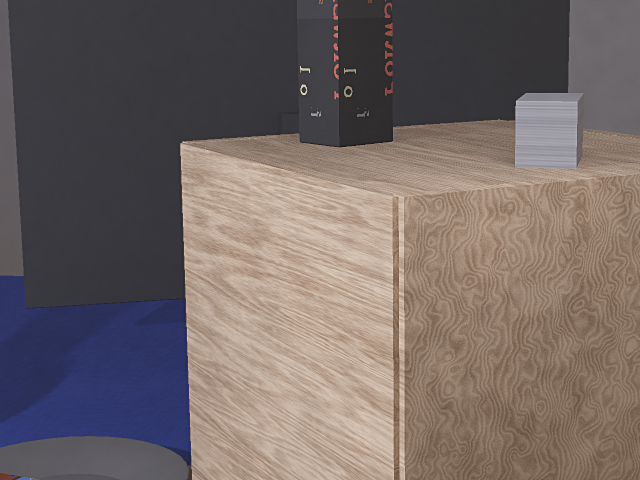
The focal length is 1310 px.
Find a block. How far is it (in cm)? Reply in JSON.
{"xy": [549, 130], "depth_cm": 73.0}
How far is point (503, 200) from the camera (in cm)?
66.4
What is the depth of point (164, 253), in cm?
134.8
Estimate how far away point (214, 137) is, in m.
1.337
